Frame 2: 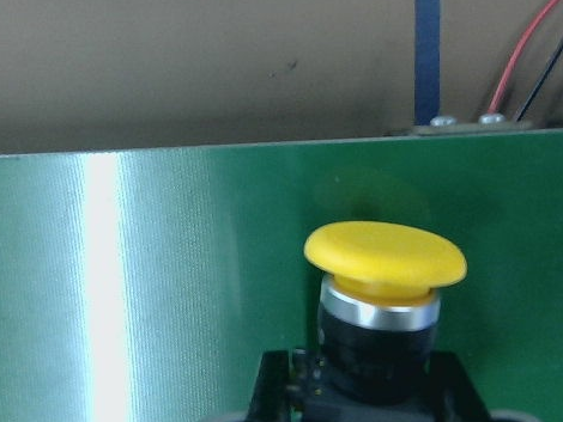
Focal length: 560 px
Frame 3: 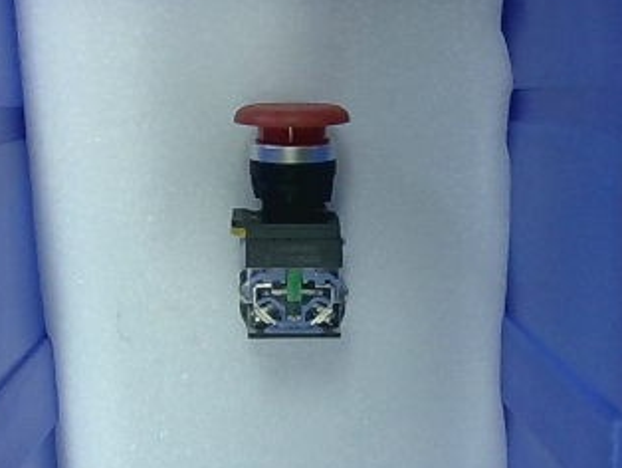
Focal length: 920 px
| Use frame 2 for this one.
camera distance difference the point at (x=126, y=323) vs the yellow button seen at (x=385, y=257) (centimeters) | 4.1 |
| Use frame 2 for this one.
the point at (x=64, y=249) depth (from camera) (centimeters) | 17.8 |
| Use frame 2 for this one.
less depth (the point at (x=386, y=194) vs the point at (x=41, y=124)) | point at (x=386, y=194) |
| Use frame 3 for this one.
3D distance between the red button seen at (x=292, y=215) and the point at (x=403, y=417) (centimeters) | 9.5 |
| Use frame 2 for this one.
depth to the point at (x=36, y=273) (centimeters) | 18.0 |
